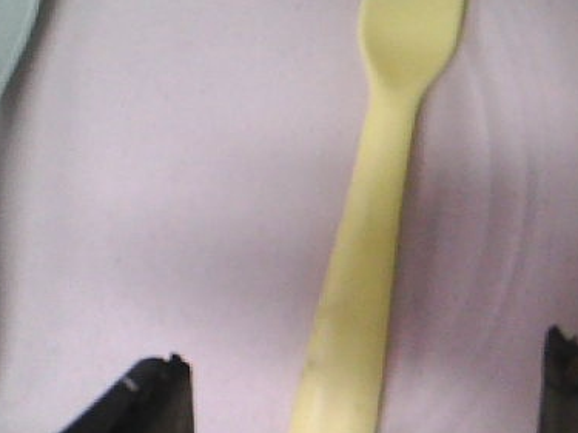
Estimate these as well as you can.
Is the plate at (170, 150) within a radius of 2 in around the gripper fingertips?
No.
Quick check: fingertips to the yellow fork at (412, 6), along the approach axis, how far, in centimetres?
10.1 cm.
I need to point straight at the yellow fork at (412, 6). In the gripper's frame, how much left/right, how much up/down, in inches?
Right 0.5 in; up 1.9 in.
